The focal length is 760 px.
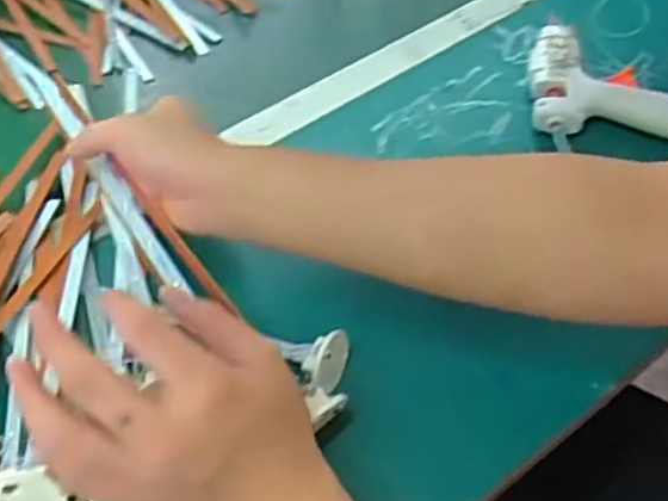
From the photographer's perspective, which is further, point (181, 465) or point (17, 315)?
point (17, 315)

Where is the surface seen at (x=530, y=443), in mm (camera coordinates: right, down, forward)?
(112, 110, 441)

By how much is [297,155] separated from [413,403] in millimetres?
161

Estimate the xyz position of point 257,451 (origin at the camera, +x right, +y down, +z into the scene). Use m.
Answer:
(-0.034, 0.089, 0.340)

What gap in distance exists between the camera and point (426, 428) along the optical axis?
44.7cm

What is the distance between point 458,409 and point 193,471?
0.18 metres

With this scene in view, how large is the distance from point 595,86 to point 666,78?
8.3 centimetres

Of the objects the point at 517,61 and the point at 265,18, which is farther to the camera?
the point at 265,18

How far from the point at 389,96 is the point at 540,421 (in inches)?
11.85

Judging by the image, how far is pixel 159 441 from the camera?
325mm

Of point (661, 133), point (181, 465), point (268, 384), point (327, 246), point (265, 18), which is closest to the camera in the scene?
point (181, 465)

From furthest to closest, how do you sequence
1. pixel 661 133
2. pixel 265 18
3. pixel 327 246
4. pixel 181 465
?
pixel 265 18 > pixel 661 133 > pixel 327 246 > pixel 181 465

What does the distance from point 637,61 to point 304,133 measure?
0.29 meters

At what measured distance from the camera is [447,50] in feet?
2.20

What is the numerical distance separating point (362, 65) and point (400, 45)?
0.04 metres

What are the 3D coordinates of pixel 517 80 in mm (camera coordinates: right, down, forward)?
(154, -143, 640)

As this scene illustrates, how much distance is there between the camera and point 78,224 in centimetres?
53.3

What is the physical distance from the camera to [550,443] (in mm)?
442

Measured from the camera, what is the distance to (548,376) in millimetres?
463

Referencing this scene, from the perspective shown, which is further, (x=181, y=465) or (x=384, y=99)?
(x=384, y=99)

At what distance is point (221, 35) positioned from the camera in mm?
710

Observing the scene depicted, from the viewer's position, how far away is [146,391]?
331 mm

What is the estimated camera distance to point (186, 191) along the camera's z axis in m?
0.44
